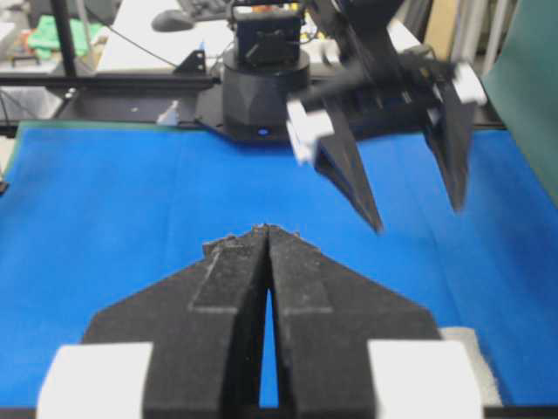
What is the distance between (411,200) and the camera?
2.185 ft

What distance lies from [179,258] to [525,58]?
537 millimetres

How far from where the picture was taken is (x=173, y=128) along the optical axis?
790mm

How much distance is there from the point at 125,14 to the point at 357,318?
1312 millimetres

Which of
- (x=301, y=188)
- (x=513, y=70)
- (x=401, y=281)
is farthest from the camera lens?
(x=513, y=70)

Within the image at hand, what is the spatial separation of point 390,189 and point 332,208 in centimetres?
8.3

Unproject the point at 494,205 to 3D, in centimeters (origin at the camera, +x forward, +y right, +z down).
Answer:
(66.1, 25.6, -1.4)

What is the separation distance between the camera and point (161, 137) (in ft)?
2.520

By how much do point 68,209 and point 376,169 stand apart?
37.2cm

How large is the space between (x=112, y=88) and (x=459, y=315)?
2.079 ft

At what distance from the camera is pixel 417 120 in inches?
15.78

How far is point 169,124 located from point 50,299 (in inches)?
13.43

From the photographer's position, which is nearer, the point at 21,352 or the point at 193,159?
the point at 21,352

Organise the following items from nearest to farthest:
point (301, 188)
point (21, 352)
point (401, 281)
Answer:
point (21, 352), point (401, 281), point (301, 188)

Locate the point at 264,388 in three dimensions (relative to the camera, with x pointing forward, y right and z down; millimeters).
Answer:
(446, -9, 134)

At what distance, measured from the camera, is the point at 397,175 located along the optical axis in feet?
2.323

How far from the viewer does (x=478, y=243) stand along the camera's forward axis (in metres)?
0.603

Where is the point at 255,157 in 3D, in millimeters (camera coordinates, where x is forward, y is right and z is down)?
(733, -26, -78)

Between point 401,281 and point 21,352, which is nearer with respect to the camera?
point 21,352

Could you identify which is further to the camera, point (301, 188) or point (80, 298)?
point (301, 188)

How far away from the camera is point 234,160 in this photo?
725 mm

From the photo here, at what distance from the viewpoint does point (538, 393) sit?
452mm

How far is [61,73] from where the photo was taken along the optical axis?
3.052ft
